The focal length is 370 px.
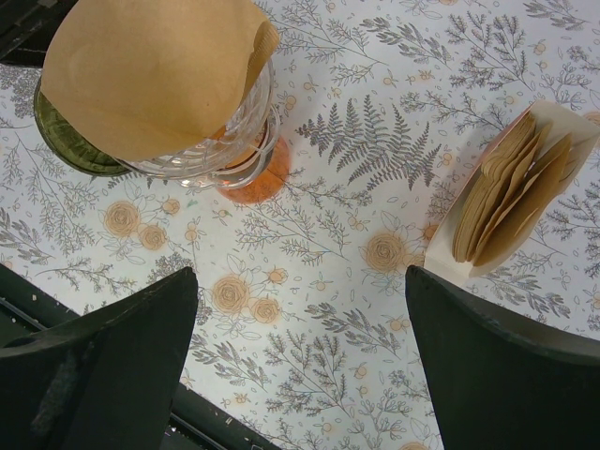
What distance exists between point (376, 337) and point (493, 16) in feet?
1.236

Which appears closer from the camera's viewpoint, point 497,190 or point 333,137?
point 497,190

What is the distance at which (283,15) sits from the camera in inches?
16.21

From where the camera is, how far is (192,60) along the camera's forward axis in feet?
0.533

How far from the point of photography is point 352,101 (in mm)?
404

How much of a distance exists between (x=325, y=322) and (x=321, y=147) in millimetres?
188

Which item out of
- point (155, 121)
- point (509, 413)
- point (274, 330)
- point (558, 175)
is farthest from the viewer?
point (274, 330)

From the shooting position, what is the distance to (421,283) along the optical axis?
0.130 m

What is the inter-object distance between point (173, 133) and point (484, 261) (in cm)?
31.6

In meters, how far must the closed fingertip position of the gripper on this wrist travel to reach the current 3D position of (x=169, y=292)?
0.052

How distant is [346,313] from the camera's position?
15.39 inches

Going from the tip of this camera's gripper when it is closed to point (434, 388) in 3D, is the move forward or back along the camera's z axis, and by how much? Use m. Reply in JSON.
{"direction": "back", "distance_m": 0.032}

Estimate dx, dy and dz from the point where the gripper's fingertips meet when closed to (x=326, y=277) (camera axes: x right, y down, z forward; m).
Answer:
(0.026, 0.033, 0.244)

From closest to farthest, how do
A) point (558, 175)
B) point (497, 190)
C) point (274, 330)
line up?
1. point (558, 175)
2. point (497, 190)
3. point (274, 330)

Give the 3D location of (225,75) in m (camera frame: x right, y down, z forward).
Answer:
(-0.035, -0.069, 0.164)

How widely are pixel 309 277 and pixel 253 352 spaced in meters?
0.100

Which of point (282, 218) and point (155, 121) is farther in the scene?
point (282, 218)

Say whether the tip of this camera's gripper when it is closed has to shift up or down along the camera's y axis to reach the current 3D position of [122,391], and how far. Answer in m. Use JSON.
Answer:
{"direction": "down", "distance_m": 0.020}

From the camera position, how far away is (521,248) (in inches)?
15.34

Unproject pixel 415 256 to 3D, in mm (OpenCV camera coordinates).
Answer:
(120, 29, 392)

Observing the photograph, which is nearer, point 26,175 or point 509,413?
point 509,413

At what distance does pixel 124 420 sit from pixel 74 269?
1.237ft

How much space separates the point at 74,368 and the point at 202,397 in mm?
365

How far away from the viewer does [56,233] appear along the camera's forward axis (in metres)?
0.405

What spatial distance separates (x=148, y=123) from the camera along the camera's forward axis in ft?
0.537

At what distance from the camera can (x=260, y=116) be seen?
19.3 cm

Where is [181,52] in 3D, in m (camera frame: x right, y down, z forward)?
(-0.055, -0.079, 0.164)
